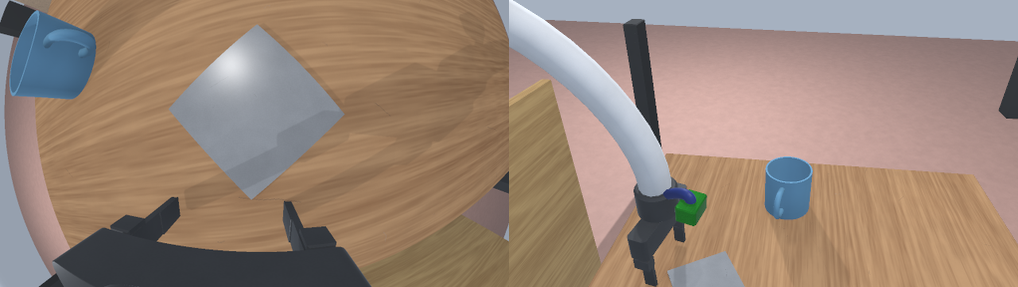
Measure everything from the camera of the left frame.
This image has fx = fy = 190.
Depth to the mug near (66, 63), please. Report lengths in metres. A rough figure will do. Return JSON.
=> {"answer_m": 0.10}
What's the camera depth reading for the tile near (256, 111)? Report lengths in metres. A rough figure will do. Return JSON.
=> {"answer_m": 0.13}
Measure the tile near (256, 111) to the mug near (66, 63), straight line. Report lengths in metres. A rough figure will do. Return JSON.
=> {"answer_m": 0.19}
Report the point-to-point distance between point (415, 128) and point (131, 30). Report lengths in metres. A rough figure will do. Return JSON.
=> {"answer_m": 0.28}
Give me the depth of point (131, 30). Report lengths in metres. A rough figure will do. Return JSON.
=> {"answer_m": 0.13}
